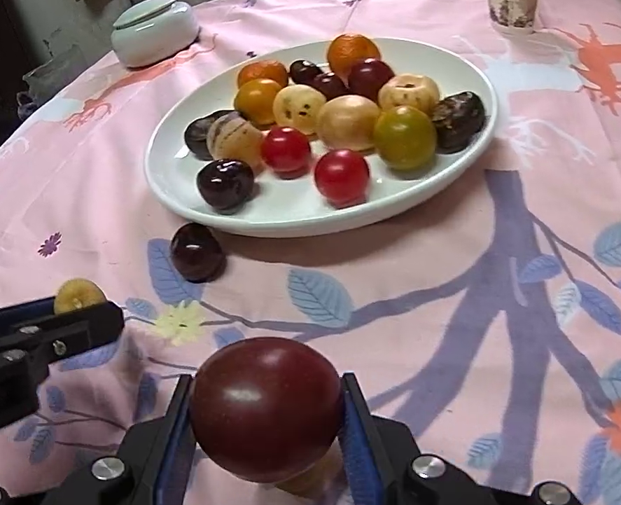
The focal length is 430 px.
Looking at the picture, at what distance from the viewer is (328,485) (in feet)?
0.494

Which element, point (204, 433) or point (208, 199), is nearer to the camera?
point (204, 433)

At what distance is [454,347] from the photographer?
18.2 cm

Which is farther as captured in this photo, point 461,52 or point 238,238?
point 461,52

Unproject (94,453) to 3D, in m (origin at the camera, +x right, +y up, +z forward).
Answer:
(-0.104, -0.097, 0.174)

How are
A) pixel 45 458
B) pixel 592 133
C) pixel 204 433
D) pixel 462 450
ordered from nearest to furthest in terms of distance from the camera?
pixel 204 433 → pixel 462 450 → pixel 45 458 → pixel 592 133

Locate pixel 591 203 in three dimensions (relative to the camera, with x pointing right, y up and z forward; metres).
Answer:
(0.170, 0.032, 0.219)

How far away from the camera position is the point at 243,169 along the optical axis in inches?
10.33

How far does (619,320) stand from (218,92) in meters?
0.353

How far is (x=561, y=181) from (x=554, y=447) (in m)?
0.166

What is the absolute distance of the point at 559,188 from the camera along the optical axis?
9.17 inches

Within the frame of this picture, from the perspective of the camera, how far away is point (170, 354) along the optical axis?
8.26 inches

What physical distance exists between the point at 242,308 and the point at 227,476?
3.55 inches

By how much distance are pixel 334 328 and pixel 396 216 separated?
7.9 cm

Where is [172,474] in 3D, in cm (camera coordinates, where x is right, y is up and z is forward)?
(-2.8, -4.6, 7.7)

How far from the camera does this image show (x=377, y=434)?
8.8 centimetres

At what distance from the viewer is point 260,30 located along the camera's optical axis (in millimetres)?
545

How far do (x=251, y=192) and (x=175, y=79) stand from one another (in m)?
0.290

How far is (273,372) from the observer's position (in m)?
0.104

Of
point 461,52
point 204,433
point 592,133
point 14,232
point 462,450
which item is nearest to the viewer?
point 204,433

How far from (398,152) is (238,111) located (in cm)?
14.6

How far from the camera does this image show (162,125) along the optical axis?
327 mm
